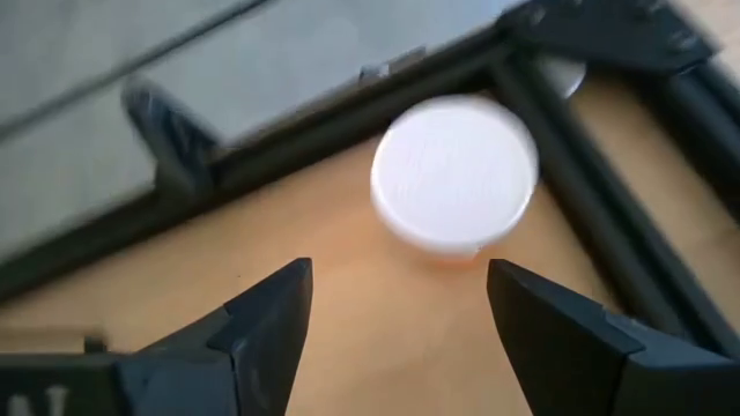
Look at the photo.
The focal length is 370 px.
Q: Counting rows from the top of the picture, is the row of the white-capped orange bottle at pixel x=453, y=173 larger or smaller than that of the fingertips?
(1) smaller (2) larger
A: 1
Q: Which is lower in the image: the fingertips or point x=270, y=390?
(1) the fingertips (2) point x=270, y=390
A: 2
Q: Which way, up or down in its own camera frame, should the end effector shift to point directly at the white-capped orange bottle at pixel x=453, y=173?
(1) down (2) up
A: 2
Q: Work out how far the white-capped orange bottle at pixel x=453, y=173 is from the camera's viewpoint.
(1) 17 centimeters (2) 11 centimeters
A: 2
